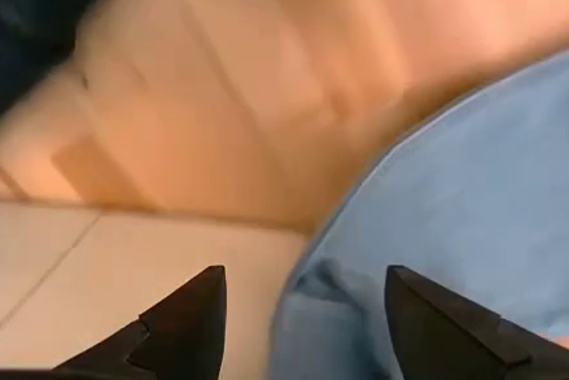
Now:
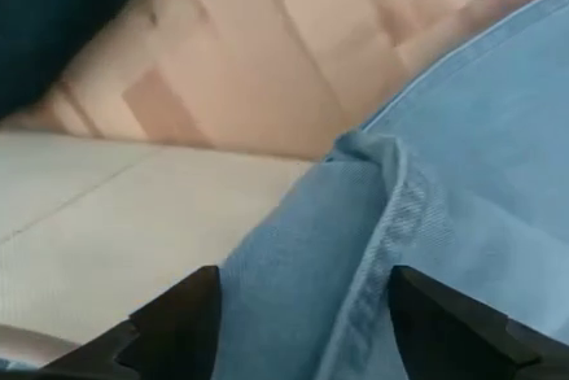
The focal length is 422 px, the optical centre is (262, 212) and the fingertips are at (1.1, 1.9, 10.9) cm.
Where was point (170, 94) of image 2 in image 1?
[106, 157]
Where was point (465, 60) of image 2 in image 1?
[421, 143]
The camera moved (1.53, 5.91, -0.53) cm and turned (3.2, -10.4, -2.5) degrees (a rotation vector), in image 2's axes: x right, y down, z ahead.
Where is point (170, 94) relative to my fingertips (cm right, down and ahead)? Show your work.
In image 1: (106, 157)
Lens distortion: small
Without the rotation = (106, 157) rotated by (-3.2, 10.4, 2.5) degrees = (191, 178)
Shift in y = 178 - 94 = 84 px
Pixels from centre = 178 - 212 = -34 px
Depth = (focal length * move down - pixels from centre * move ahead) / shift = (422 * 5.91 - (-34) * (-0.53)) / 84 = (2494.02 - 18.02) / 84 = 2476 / 84 = 29.5 cm
Right of the camera = (x - centre x) * depth / focal length = (170 - 262) * 29.5 / 422 = -6.4 cm
Down from the camera = (y - centre y) * depth / focal length = (94 - 212) * 29.5 / 422 = -8.2 cm
From the fingertips = (right, down, depth) - fingertips = (-6.4, -8.2, 29.5) - (1.1, 1.9, 10.9) = (-7.5, -10.1, 18.6) cm
Would closing now pinch that exact spot? no
